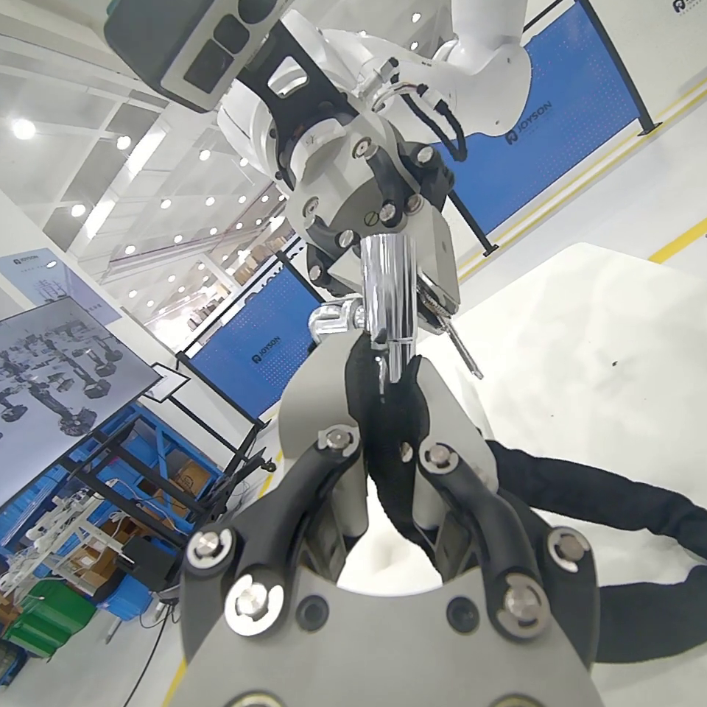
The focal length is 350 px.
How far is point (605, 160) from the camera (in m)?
2.633
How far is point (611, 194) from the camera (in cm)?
213.6
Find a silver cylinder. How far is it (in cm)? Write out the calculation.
Location: (390, 282)
Edges: (387, 234), (395, 382)
Size in the image = √((395 - 387)² + (382 - 234)²) = 148 px
True size ≈ 4.8 cm
Distance = focal length × true size / size in the image = 350 × 4.8 / 148 = 11.4 cm
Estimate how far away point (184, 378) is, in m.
2.981
